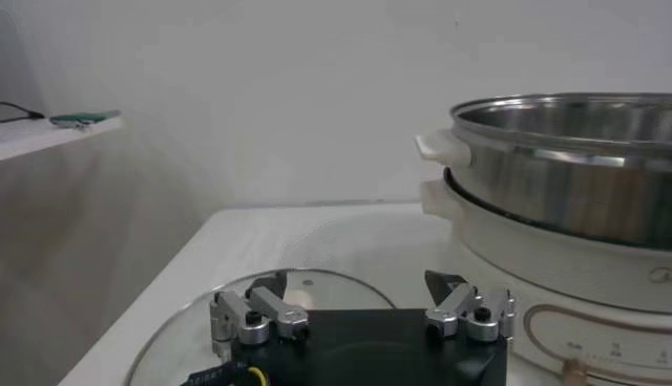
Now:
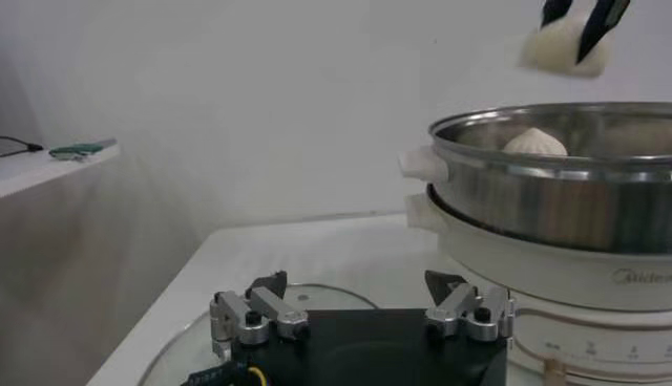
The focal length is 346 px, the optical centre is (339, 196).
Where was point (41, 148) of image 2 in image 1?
[42, 116]
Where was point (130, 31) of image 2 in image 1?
out of view
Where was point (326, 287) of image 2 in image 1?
[331, 273]
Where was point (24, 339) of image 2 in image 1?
[22, 311]
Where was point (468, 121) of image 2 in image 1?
[491, 107]
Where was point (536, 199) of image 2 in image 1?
[564, 187]
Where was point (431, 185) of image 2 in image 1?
[448, 170]
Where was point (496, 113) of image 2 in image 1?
[520, 100]
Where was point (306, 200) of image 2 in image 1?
[312, 185]
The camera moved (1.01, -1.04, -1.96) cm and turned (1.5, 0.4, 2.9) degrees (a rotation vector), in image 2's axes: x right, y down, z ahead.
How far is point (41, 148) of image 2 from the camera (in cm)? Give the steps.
Match in image 1: (42, 116)
Lens distortion: small
Without the rotation = (42, 116) rotated by (-1.5, -0.4, -2.9) degrees = (36, 140)
Parallax in y = 140 - 148 = -8 px, too small to triangulate
Estimated depth ~ 60.9 cm
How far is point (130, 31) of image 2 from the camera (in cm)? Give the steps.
Match in image 1: out of view, so can't triangulate
Estimated depth ~ 61.2 cm
